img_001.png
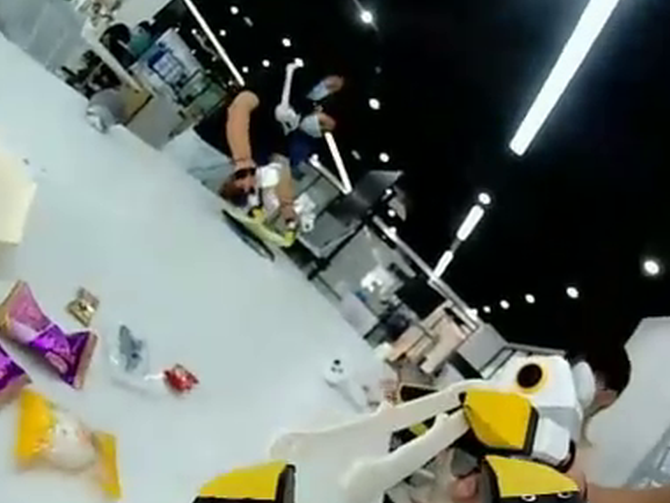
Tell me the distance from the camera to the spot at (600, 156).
225.0cm.
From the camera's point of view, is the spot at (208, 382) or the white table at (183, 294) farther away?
The white table at (183, 294).
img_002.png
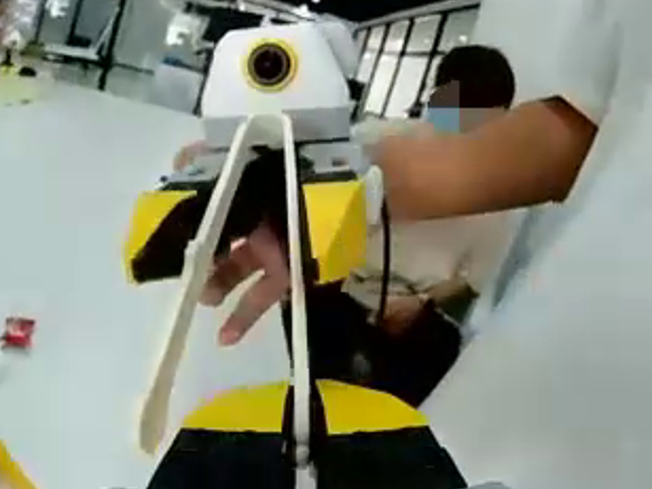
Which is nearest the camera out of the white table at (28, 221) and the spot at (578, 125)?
The spot at (578, 125).
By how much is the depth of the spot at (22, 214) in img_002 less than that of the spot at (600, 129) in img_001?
156.3cm.
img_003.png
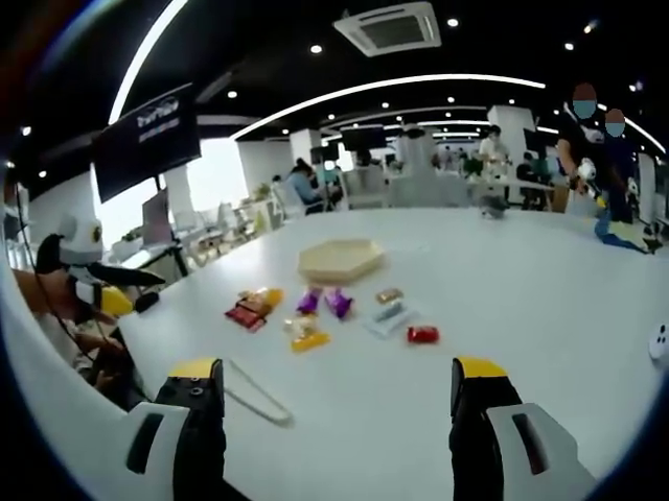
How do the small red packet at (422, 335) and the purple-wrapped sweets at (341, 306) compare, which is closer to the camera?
The small red packet.
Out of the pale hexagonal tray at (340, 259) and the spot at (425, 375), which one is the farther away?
The pale hexagonal tray at (340, 259).
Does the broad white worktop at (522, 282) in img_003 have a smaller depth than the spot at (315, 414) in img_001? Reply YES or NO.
YES.
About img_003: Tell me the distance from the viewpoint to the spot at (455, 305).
31.3cm.
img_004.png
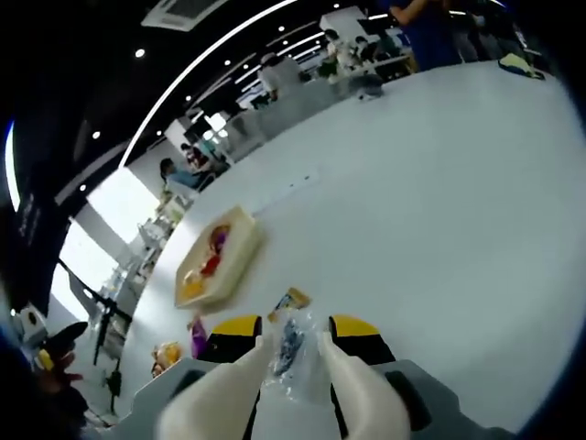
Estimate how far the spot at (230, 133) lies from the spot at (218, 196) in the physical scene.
131.4cm.
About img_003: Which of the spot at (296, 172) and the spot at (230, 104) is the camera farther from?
The spot at (230, 104).
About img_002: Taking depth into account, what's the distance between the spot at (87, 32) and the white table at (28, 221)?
569.4cm.
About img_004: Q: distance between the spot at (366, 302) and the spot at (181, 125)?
669.5cm.
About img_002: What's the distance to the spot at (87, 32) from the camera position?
475.5cm.
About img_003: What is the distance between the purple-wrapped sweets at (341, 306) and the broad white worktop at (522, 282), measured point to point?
35.0cm.
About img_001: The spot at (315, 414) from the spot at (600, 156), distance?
284.4cm.
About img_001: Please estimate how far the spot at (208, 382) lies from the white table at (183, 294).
17.8cm.
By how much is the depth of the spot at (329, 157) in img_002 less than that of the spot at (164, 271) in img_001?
31.2cm.
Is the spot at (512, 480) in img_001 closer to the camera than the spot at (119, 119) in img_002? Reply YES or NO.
YES.
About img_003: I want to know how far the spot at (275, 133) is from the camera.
553.8cm.
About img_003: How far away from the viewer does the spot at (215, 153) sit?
441.0cm.
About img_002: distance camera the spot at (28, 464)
22.8cm.
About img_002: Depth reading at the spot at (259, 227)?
24.4cm.
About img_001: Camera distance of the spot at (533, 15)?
188.0cm.
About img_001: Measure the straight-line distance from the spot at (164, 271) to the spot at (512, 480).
52.9cm.
